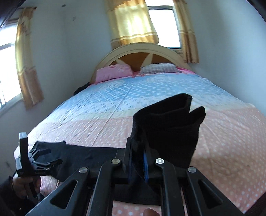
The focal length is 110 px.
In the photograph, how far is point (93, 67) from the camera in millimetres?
1979

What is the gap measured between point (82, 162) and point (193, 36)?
7.073ft

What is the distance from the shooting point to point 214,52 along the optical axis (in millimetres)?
1369

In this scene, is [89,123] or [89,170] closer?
[89,170]

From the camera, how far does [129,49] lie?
5.491 feet

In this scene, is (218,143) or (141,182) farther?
(218,143)

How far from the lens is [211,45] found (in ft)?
4.39

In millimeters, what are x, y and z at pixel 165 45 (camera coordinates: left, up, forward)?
(-612, 1197, 1677)

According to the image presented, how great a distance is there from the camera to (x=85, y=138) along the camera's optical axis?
0.42m

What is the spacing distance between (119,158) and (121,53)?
1.96 m

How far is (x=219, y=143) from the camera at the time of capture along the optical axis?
0.23m

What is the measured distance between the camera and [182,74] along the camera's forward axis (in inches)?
47.52

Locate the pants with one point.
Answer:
(169,125)

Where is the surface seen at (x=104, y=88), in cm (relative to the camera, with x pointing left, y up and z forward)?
(32.2, 21.6, 114.0)

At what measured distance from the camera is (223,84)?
1.34 m

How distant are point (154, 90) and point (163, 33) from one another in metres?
1.56

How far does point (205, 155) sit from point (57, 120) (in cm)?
86.8
